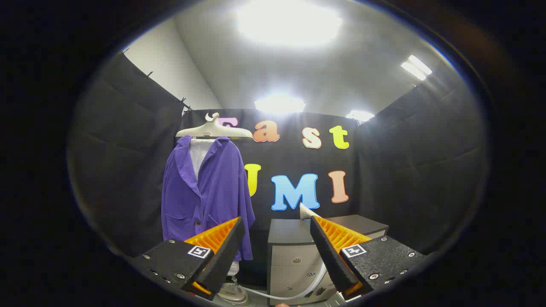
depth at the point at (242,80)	246.9 cm.
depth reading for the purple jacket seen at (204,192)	43.7 cm.
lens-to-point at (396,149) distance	77.7 cm.
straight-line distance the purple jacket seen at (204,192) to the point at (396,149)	123.7 cm.
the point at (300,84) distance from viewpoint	253.4 cm.
